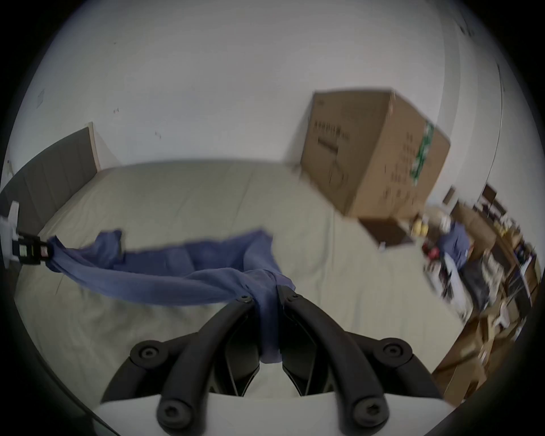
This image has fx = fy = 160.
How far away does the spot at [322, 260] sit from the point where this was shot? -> About 15.5 in.
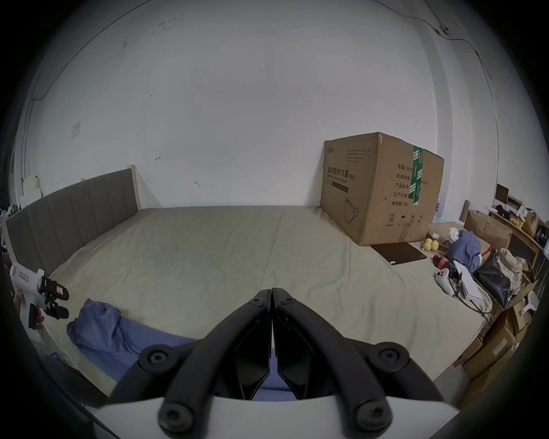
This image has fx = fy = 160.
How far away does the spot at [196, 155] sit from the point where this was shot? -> About 40.5 in.
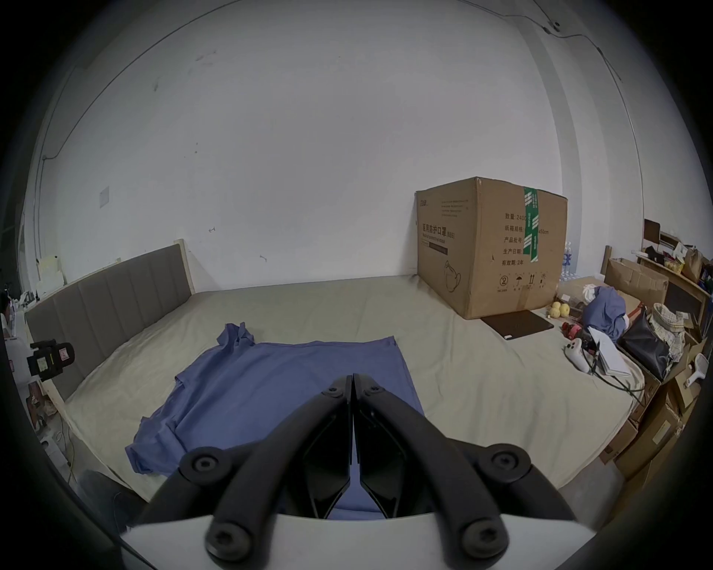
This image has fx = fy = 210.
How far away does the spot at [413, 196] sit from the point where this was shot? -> About 44.4 in.
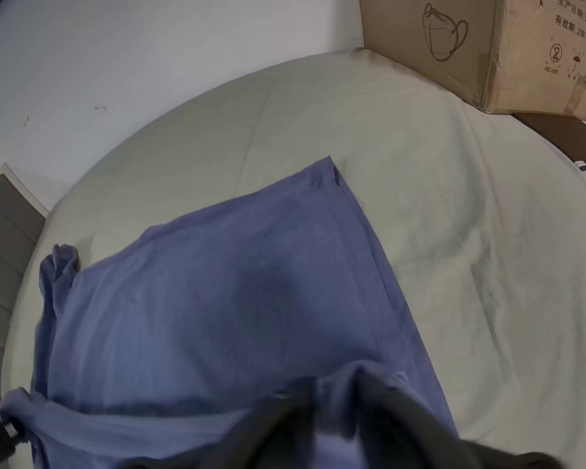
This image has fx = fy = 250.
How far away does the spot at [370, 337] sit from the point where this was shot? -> About 6.0 in.
